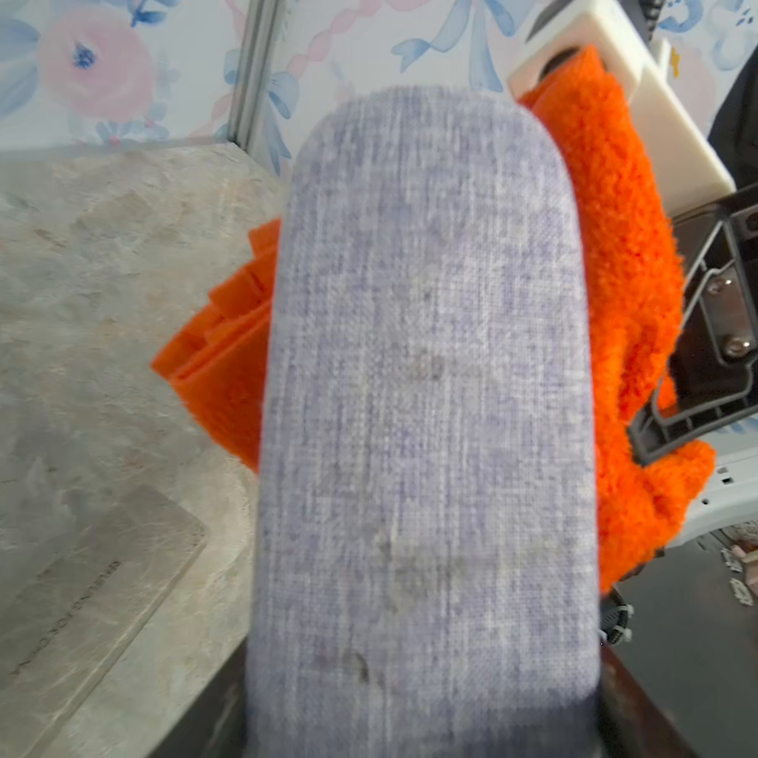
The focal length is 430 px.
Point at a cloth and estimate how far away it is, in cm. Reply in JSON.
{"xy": [424, 625], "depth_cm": 6.4}
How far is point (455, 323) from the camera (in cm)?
6.8
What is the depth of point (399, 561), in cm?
6.4
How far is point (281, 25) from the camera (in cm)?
66.7
